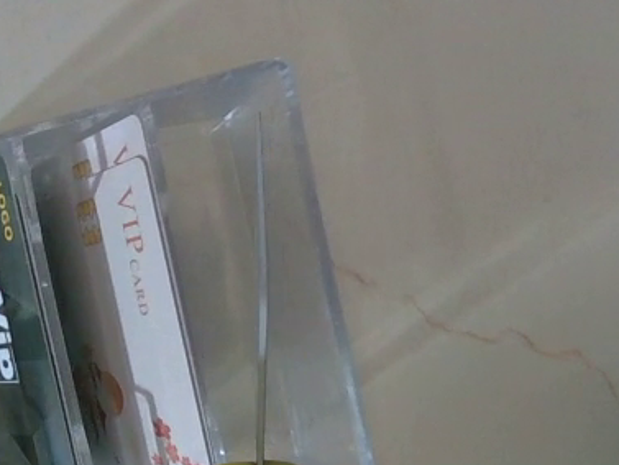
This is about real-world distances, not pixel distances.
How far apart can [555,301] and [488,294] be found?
2.2 centimetres

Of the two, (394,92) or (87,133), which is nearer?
(87,133)

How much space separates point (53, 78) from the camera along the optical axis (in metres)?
0.20

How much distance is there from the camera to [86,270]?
16.4 centimetres

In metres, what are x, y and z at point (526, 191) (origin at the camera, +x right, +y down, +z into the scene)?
(0.068, -0.013, 0.212)

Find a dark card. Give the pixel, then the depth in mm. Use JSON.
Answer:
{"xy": [2, 349], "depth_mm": 168}

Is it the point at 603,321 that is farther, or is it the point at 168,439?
the point at 603,321

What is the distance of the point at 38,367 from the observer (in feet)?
0.52

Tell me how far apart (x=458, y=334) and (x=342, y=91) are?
86 mm

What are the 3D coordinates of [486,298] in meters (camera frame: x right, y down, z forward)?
(0.056, 0.021, 0.211)

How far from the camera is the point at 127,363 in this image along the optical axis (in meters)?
0.16

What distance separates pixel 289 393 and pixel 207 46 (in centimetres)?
11.3

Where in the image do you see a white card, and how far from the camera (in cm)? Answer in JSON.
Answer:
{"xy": [130, 316], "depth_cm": 15.6}

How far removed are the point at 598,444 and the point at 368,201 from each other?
0.354ft

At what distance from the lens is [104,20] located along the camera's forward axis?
0.20m

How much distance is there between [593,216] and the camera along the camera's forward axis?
0.701ft

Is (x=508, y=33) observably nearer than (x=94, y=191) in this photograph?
No

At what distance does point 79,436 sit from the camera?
0.503ft

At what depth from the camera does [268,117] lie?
0.20 meters
